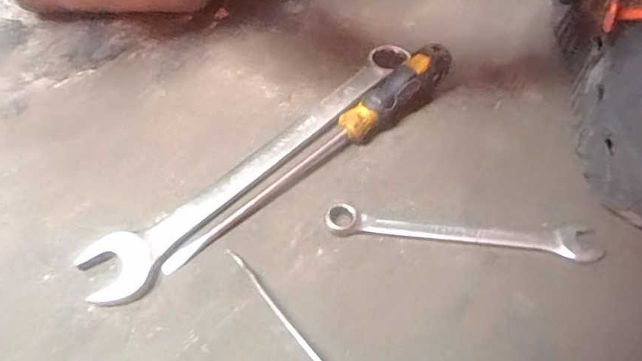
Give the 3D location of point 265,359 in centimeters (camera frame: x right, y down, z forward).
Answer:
(-3.0, 9.7, 26.0)

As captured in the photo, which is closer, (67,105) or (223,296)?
(223,296)

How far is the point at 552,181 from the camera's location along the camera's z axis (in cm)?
32.7

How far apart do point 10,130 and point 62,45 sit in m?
0.10

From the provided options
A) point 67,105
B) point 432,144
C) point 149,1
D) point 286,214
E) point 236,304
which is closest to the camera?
point 236,304

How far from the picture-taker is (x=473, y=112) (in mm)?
367

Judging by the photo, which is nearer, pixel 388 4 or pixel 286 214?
pixel 286 214

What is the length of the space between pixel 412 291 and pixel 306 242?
71mm

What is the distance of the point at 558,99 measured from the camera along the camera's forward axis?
14.33 inches

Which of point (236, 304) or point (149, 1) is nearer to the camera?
point (236, 304)

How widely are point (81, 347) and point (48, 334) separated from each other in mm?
23

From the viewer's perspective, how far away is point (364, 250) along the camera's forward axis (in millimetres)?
298

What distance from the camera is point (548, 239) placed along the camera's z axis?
11.39 inches

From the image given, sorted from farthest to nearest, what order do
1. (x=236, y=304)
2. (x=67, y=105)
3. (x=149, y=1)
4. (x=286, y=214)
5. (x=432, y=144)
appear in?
(x=149, y=1) > (x=67, y=105) > (x=432, y=144) > (x=286, y=214) > (x=236, y=304)

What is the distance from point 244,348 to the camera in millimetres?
265

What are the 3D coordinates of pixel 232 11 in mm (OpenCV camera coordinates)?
(-85, -161, 463)

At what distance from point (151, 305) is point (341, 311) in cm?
11.0

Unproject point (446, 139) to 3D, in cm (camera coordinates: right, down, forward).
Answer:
(9.2, -3.0, 35.3)

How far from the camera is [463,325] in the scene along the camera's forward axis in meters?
0.27

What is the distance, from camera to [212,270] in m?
0.29

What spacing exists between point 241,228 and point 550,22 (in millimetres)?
323

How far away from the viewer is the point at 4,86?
0.41 m

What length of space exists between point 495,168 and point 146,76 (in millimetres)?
288
